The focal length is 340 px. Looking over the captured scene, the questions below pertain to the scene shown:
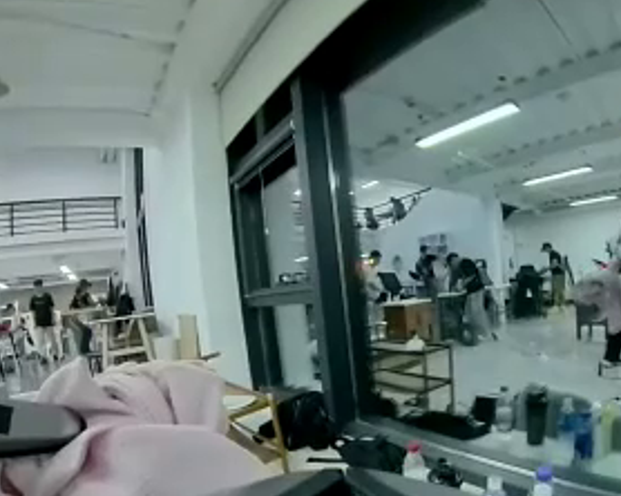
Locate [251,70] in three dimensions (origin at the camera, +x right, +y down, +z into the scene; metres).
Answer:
(-0.349, -1.027, 1.905)

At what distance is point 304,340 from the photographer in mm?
2321

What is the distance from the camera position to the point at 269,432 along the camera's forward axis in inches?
56.45

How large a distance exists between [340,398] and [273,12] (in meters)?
1.969

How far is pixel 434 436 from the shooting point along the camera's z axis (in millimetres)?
1128

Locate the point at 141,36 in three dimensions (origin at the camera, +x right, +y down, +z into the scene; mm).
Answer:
(-1152, -1462, 2103)

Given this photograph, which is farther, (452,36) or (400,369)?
(452,36)

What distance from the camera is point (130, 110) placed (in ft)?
9.895

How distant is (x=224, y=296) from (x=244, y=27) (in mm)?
1605

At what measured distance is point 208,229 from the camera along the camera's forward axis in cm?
217.6

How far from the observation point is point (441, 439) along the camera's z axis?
3.601 feet

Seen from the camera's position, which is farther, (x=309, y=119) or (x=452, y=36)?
(x=452, y=36)

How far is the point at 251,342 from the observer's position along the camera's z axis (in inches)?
85.65

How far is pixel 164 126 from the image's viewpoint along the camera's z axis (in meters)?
2.906

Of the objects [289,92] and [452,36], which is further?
[452,36]

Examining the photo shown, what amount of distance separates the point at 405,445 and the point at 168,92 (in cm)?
294.2

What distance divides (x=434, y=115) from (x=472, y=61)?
38.71 inches

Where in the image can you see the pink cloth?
[139,447]
